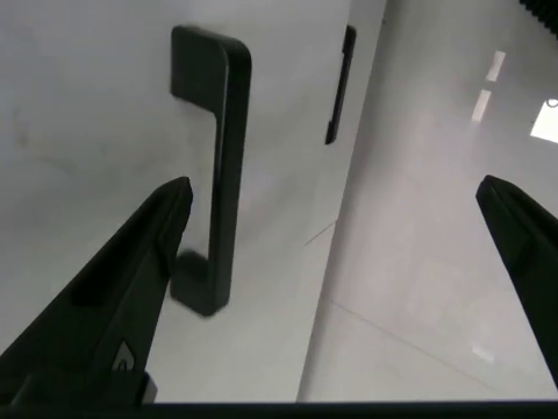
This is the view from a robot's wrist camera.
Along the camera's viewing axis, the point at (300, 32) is 10.0 in out.
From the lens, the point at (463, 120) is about 17.3 in away.
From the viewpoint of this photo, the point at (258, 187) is 11.3 in away.
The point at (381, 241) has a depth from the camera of 21.7 in.
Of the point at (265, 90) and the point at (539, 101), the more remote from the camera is the point at (539, 101).
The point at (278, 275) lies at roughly 14.6 in from the camera.
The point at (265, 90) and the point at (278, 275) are 7.4 in apart.
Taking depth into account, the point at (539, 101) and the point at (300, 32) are 12.1 in apart.
